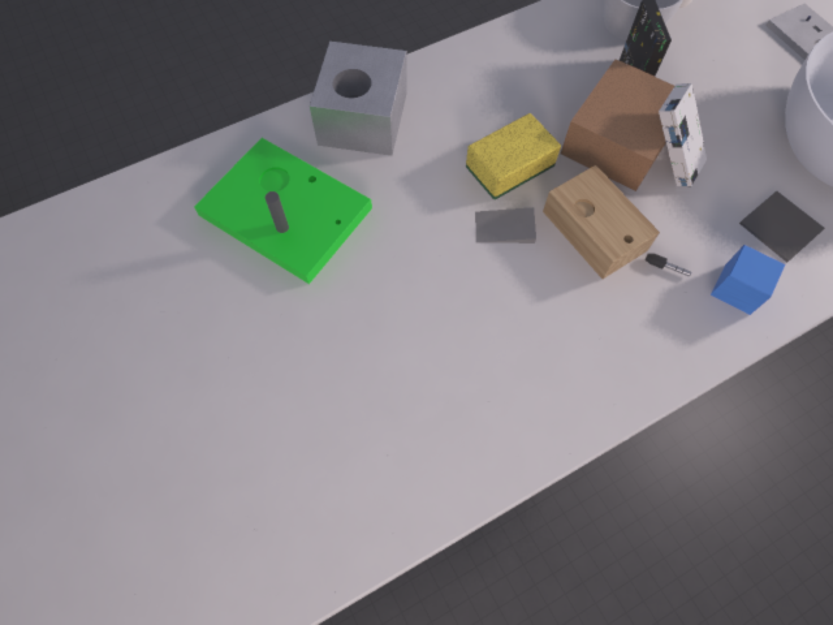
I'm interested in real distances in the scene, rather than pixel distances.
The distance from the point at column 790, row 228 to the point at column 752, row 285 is 14 cm.
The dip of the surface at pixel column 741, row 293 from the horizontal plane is 90°.
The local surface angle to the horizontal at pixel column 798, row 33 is 0°.
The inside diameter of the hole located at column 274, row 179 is 4 cm.
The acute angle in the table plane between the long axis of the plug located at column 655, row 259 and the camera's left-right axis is 26°.
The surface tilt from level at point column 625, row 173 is 90°.
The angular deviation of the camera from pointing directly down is 25°.
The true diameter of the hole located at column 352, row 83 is 5 cm.
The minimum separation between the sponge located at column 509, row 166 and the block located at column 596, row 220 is 4 cm.
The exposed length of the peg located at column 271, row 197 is 6 cm.
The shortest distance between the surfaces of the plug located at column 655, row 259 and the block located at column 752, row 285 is 3 cm.
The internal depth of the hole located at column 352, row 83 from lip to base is 4 cm.
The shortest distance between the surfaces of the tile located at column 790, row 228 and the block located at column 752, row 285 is 4 cm.
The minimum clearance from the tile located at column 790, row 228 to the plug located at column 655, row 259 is 10 cm.
